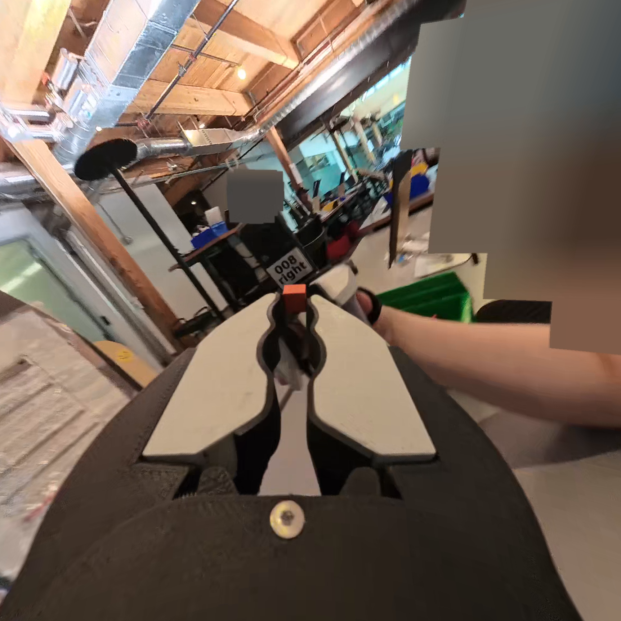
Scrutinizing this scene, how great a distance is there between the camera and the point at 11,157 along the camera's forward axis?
2.768m

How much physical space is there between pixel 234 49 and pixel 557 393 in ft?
19.171

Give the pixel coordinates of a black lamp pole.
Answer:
(160, 229)

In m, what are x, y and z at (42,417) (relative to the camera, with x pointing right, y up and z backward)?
(-0.353, -0.143, -0.360)

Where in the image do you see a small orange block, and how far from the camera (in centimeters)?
(294, 298), 13.2 centimeters

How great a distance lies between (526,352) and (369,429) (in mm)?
315

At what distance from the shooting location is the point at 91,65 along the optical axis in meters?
2.248

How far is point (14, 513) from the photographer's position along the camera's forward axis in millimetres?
302

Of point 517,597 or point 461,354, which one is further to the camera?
point 461,354

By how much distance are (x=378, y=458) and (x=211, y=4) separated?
4.742m

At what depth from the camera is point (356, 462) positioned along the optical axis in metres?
0.066

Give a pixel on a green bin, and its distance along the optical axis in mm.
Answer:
(430,300), 627 mm

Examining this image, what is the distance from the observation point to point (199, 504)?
0.049 metres

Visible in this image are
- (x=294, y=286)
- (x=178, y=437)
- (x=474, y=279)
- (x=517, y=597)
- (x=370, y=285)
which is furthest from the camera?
(x=370, y=285)

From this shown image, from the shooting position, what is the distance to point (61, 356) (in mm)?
407

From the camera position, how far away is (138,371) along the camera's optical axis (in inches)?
18.45

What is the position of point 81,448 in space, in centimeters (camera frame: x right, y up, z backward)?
(-30.7, -18.7, -36.8)

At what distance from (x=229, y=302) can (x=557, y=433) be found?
2.647m

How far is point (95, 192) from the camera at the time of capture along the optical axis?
3436 mm

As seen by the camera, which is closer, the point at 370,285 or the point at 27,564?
the point at 27,564
